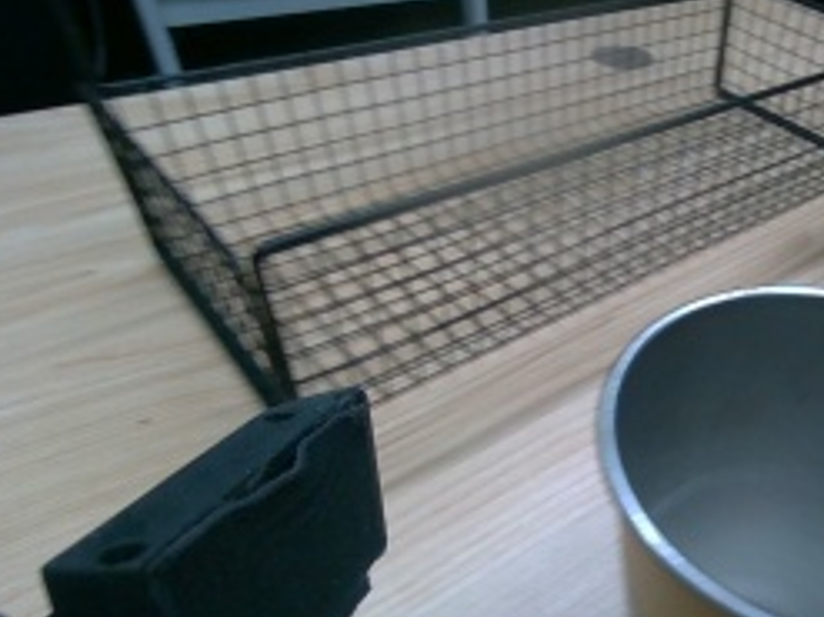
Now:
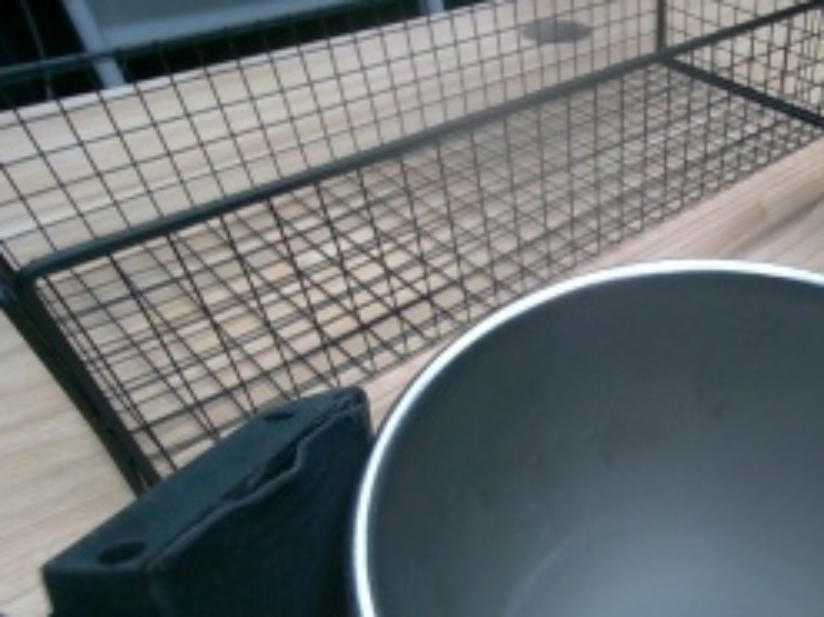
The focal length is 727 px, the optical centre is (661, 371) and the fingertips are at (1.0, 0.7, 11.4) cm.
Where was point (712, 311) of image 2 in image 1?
[804, 326]
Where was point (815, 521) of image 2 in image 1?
out of view
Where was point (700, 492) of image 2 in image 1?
[785, 458]
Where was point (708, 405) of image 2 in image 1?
[795, 395]
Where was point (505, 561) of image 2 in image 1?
[647, 494]
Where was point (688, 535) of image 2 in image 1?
[771, 492]
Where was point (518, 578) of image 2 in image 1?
[652, 510]
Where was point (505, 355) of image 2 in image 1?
[665, 348]
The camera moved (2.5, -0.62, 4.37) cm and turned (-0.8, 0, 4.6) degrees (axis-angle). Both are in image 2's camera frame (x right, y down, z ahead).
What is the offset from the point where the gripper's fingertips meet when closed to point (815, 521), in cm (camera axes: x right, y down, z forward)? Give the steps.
Same point in image 1: out of view, so can't triangulate
Estimated depth ≈ 13.3 cm
Right of the camera = (x − centre x) × depth ÷ focal length = (815 − 661) × 13.3 ÷ 727 = 2.8 cm
Down from the camera = (y − centre y) × depth ÷ focal length = (521 − 371) × 13.3 ÷ 727 = 2.7 cm
From the fingertips = (right, down, depth) − fingertips = (2.8, 2.7, 13.3) − (1.0, 0.7, 11.4) = (1.8, 2.0, 1.9) cm
Between the fingers? no
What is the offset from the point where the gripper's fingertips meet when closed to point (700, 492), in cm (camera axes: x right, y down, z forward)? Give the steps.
Same point in image 1: (785, 458)
Lens distortion: small
Without the rotation = (785, 458) rotated by (0.8, 0, -4.6) degrees = (791, 438)
Parallax in x = 791 − 700 = 91 px
Pixels from centre = 791 − 661 = 130 px
Depth = (focal length × move right − pixels from centre × move ahead) ÷ parallax = (727 × 2.5 − 130 × 4.37) ÷ 91 = (1817.5 − 568.1) ÷ 91 = 1249.4 ÷ 91 = 13.7 cm
Right of the camera = (x − centre x) × depth ÷ focal length = (700 − 661) × 13.7 ÷ 727 = 0.7 cm
Down from the camera = (y − centre y) × depth ÷ focal length = (492 − 371) × 13.7 ÷ 727 = 2.3 cm
From the fingertips = (right, down, depth) − fingertips = (0.7, 2.3, 13.7) − (1.0, 0.7, 11.4) = (-0.3, 1.6, 2.3) cm
Between the fingers? no
